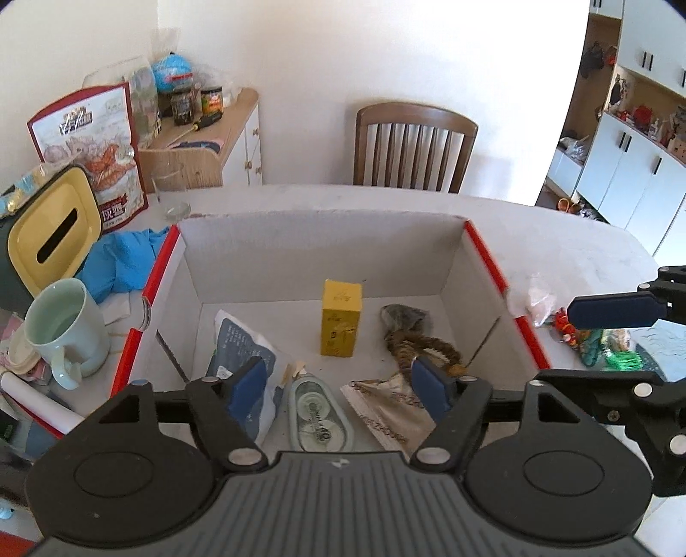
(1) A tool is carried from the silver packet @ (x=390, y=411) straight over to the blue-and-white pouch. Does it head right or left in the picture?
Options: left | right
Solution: left
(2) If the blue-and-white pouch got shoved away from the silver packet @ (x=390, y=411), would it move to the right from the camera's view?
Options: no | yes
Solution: no
